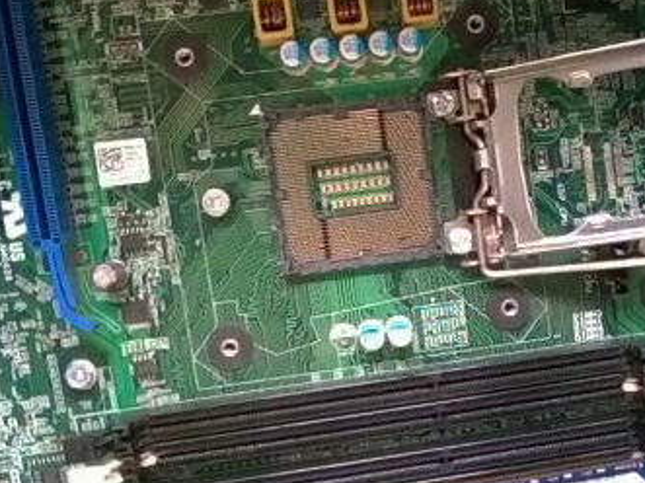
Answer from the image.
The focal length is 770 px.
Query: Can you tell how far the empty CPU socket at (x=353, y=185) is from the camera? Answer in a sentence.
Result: The z-distance from the camera to the empty CPU socket at (x=353, y=185) is 20.4 centimeters.
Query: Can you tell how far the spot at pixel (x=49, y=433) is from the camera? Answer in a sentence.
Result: The z-distance from the camera to the spot at pixel (x=49, y=433) is 20.9 centimeters.
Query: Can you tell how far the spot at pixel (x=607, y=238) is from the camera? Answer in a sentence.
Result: The z-distance from the camera to the spot at pixel (x=607, y=238) is 18.5 centimeters.
